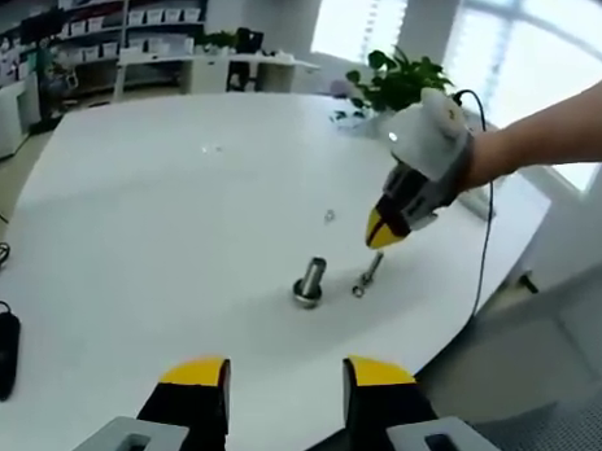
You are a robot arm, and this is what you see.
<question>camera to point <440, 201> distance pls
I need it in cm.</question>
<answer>25.2 cm.</answer>
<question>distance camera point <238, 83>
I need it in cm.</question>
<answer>383.3 cm.</answer>
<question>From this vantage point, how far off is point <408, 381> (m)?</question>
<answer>0.081 m.</answer>
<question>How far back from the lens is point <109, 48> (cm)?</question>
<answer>337.3 cm.</answer>
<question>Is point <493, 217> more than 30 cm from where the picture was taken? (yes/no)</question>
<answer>Yes.</answer>
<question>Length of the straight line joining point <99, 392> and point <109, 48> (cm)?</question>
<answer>575.0 cm.</answer>
